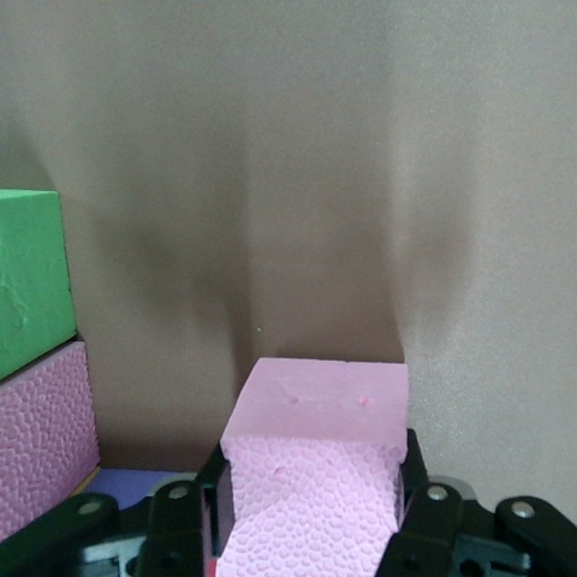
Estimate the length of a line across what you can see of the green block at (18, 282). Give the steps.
Physical span ≈ 6.2 cm
Endpoints: (18, 191), (18, 369)
Span in the image = 369 - 191 = 178 px
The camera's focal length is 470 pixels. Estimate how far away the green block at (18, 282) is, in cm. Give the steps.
Distance from the camera = focal length * physical span / span in the image = 470 * 6.2 / 178 = 16.4 cm
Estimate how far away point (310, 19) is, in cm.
15.8
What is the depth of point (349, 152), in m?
0.169
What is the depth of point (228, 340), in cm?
19.1
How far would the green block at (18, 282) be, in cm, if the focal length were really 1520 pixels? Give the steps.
Distance from the camera = focal length * physical span / span in the image = 1520 * 6.2 / 178 = 52.9 cm
